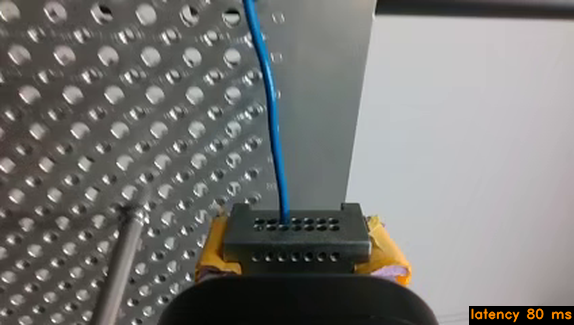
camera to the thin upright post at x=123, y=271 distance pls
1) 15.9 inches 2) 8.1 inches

2

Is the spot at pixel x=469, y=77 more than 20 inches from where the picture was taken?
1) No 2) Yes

2

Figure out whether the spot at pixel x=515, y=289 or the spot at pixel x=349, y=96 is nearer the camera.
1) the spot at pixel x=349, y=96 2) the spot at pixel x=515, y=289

1

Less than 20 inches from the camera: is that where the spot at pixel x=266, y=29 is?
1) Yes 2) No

1

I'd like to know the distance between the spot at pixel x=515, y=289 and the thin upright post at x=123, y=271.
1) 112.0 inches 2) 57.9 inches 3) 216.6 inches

2

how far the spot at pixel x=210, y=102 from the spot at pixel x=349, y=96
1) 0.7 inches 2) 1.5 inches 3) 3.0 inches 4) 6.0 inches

3

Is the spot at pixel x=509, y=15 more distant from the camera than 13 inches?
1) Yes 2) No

2

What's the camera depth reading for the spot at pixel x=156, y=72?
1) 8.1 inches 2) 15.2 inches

1

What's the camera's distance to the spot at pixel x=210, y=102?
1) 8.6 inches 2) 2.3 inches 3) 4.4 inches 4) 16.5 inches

1

